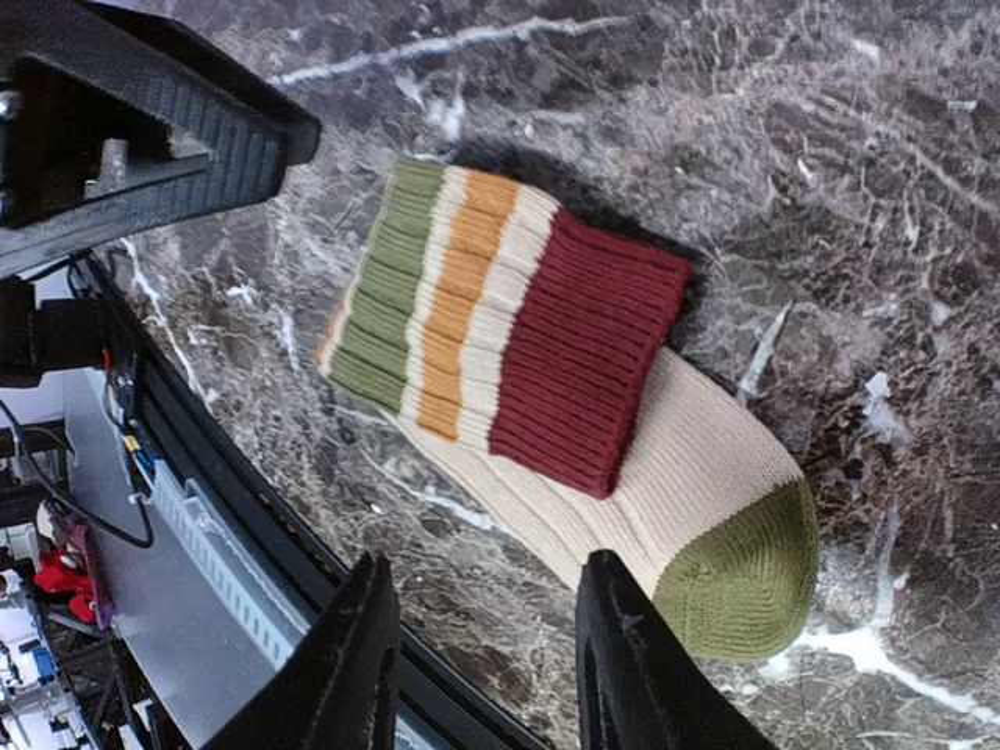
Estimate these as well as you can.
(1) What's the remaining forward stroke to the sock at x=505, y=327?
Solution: 8.2 cm more.
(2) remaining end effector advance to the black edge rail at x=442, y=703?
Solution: Close to 3.9 cm.
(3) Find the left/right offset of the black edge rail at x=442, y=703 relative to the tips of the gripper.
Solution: Around 2.0 cm left.
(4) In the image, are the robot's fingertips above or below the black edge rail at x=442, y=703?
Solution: In the image, the robot's fingertips are above the black edge rail at x=442, y=703.
